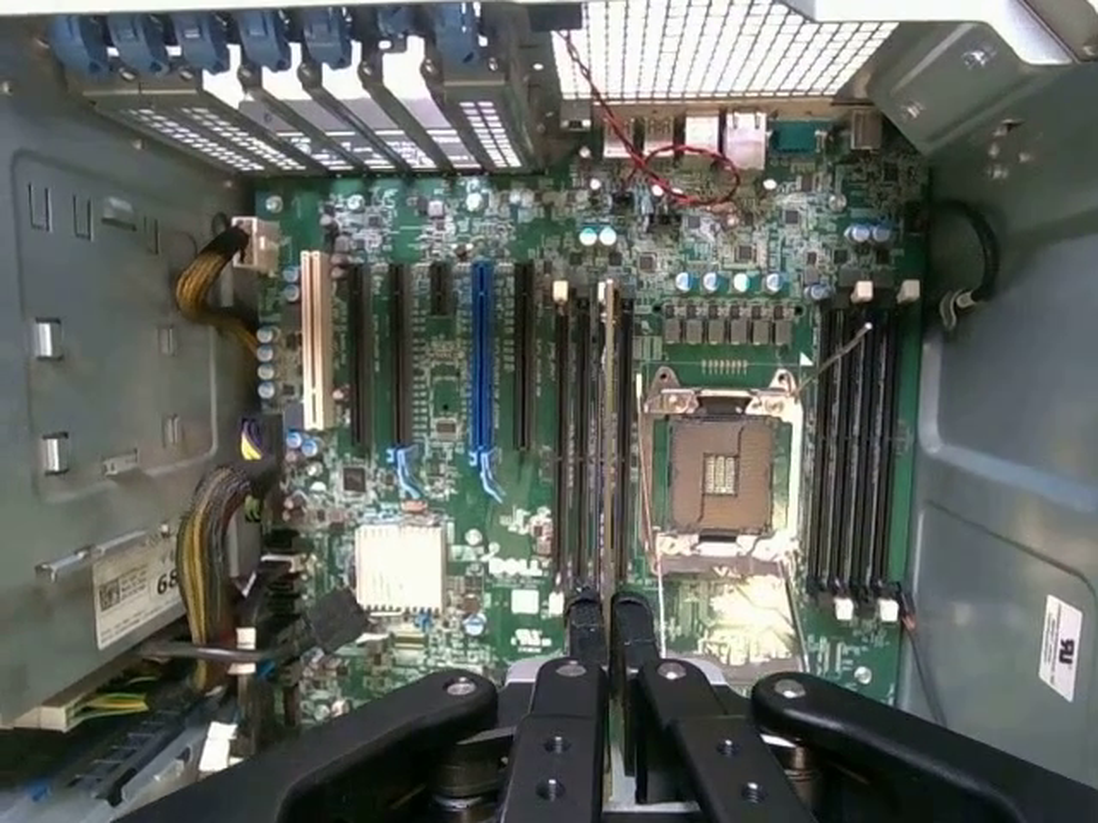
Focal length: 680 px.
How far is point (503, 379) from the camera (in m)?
0.334
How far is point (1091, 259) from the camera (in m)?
0.206
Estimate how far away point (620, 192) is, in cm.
30.1
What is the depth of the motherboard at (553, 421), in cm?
33.4
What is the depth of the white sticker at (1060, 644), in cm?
22.7
